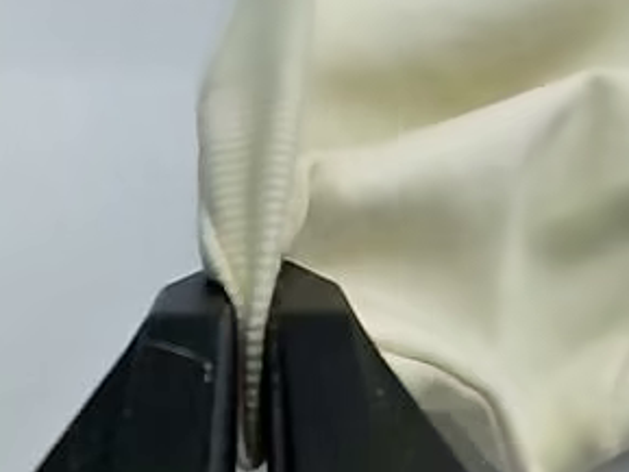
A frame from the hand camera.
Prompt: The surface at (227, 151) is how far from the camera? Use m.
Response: That's 0.090m.

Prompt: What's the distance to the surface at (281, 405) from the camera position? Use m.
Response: Around 0.066m.

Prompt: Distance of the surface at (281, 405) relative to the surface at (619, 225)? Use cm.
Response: My estimate is 8.6cm.

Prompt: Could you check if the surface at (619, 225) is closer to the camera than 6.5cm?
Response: no

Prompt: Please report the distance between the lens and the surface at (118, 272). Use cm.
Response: It's 14.0cm away.

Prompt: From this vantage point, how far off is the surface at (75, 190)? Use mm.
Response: The camera is 147mm from the surface at (75, 190).

